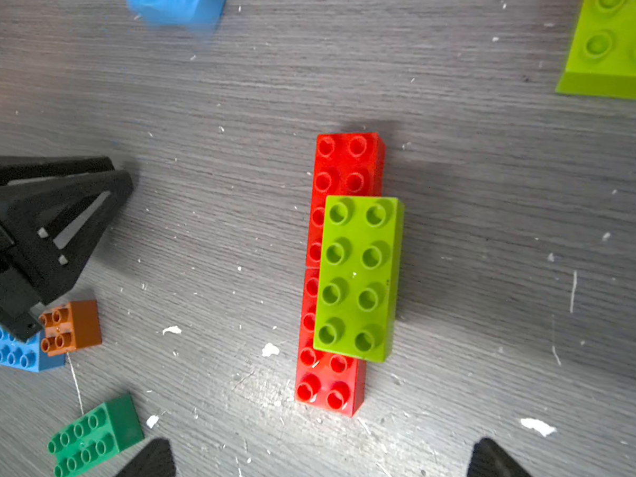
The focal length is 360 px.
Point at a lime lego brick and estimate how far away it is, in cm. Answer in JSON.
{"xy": [362, 239], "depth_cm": 15.0}
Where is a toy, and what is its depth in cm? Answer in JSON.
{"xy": [104, 433], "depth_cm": 23.6}
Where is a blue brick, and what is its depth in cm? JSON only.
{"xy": [16, 353], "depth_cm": 27.1}
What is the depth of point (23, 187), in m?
0.20
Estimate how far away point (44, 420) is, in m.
0.29
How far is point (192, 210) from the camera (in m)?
0.23
